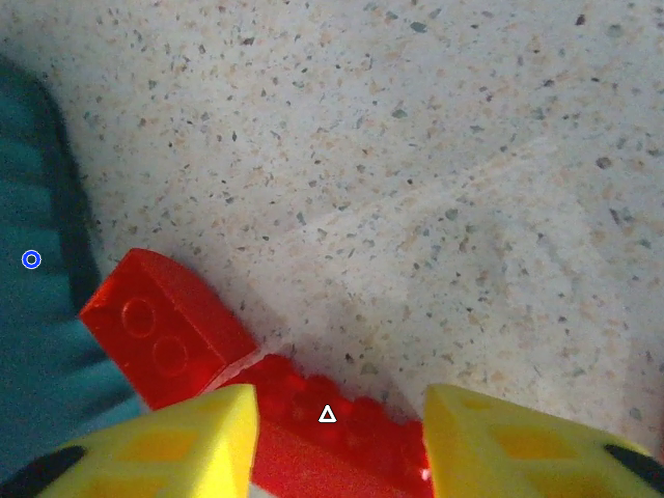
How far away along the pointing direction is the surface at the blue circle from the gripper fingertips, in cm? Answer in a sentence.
The surface at the blue circle is 4.2 centimetres ahead.

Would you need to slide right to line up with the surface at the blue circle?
no

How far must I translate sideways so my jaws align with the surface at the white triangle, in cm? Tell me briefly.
Just about 0.3 centimetres to the left.

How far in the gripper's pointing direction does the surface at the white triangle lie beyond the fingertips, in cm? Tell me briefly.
The surface at the white triangle: 1.7 centimetres.

